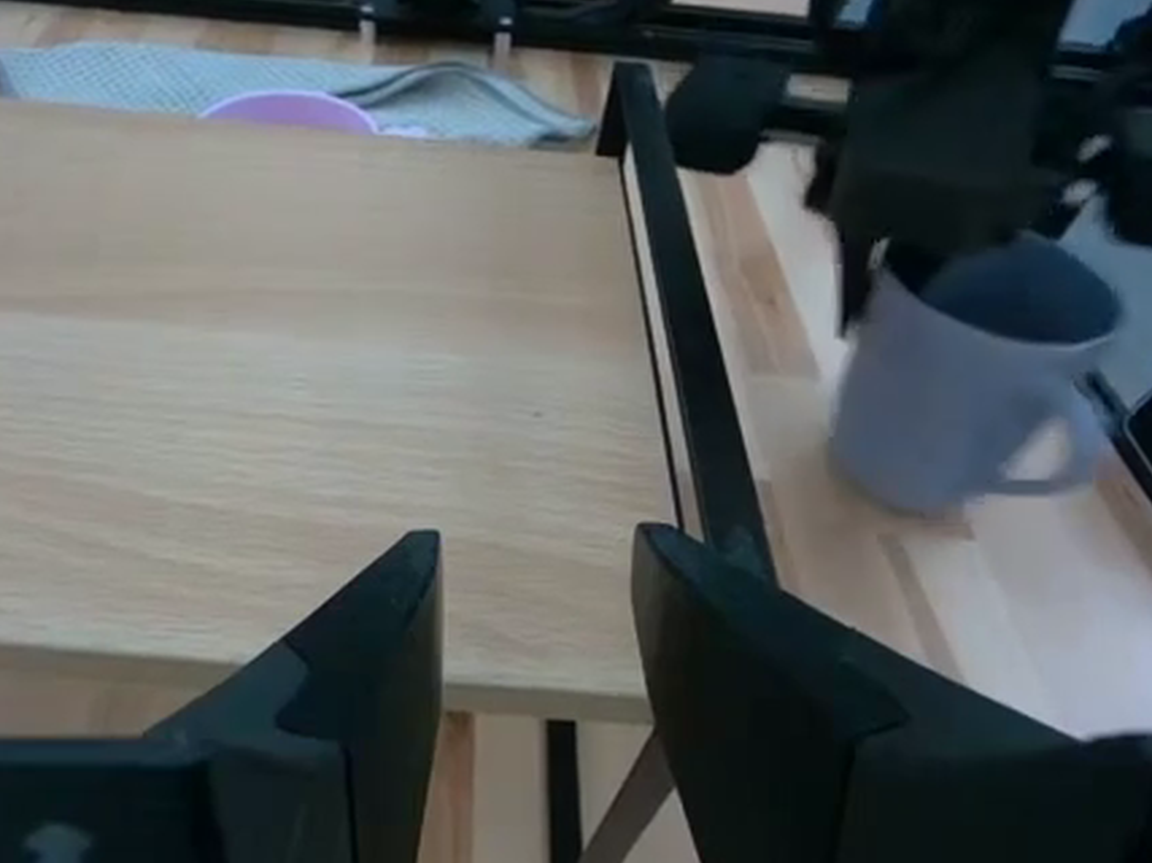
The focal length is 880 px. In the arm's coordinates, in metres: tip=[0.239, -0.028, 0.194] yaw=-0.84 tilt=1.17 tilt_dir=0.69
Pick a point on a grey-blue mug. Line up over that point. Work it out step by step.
Grey-blue mug: pixel (959, 370)
Going straight down, the gripper lands at: (476, 778)
Error right in the image ≈ 0.199 m
Error up in the image ≈ 0.195 m
Image right, in the arm's axes = (cos(yaw), sin(yaw)) = (cos(-0.84), sin(-0.84)) = (0.667, -0.745)
Image up, in the arm's axes = (-sin(yaw), cos(yaw)) = (0.745, 0.667)
Move = error right × image right + error up × image up = 0.199 × (0.667, -0.745) + 0.195 × (0.745, 0.667) = (0.278, -0.018) m
New position = tip + move = (0.239, -0.028) + (0.278, -0.018) = (0.517, -0.046) m
Length of the move = √(0.278² + (-0.018)²) = 0.279 m
Lined up already (within 0.02 m)? 0.279 ≥ 0.02, so no
